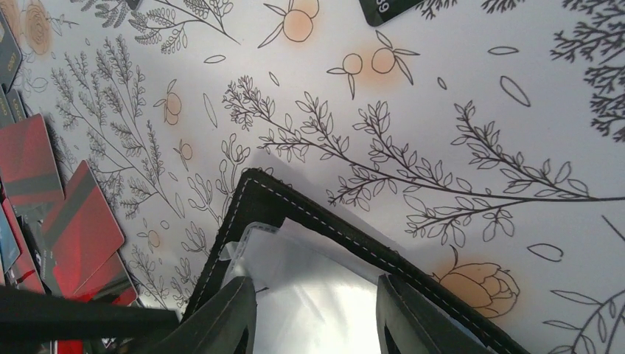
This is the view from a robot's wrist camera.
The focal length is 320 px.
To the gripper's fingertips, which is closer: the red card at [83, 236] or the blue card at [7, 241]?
red card
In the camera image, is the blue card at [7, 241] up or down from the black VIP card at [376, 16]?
down
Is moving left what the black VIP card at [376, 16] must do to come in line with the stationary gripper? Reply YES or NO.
YES
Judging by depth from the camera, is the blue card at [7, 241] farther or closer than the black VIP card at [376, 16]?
farther
